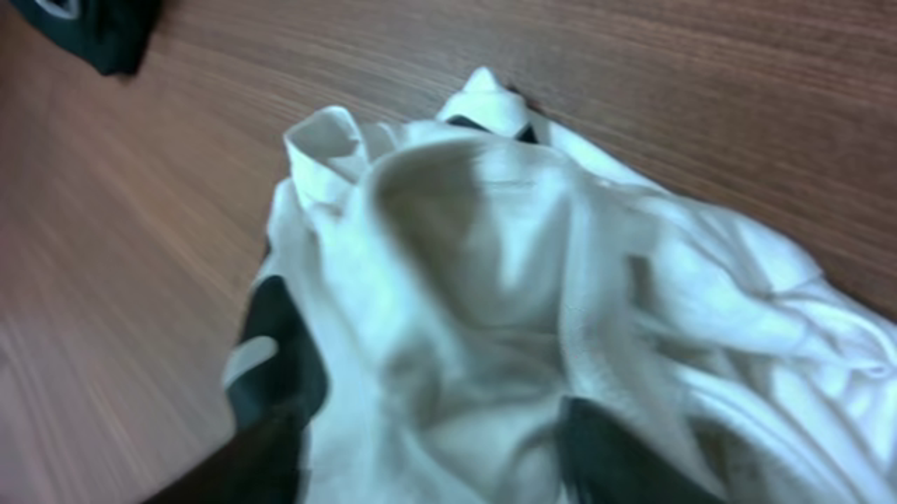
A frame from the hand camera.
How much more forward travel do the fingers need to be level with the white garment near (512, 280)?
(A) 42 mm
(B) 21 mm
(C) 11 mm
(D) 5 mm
A

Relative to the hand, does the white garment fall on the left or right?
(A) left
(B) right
B

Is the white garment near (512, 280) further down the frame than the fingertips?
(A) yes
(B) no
B

